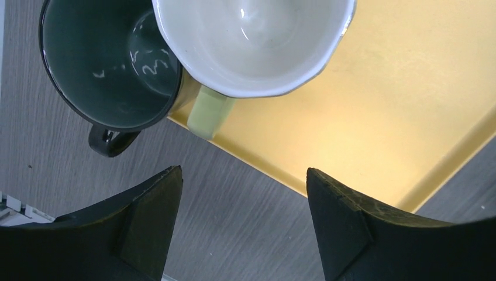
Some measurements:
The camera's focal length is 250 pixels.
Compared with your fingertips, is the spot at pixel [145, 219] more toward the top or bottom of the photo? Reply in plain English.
The spot at pixel [145, 219] is closer to the bottom edge than the fingertips.

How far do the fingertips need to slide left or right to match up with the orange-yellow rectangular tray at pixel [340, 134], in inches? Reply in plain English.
The side offset from the fingertips to the orange-yellow rectangular tray at pixel [340, 134] works out to 3.4 in to the right.

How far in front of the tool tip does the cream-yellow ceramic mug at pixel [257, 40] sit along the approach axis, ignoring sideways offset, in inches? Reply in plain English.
Moving straight along its axis, the tool tip reaches the level of the cream-yellow ceramic mug at pixel [257, 40] after 4.5 in.

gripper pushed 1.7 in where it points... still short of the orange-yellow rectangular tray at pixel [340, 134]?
yes

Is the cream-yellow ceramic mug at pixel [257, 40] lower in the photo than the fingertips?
No.

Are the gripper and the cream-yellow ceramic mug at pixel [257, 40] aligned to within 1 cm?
no

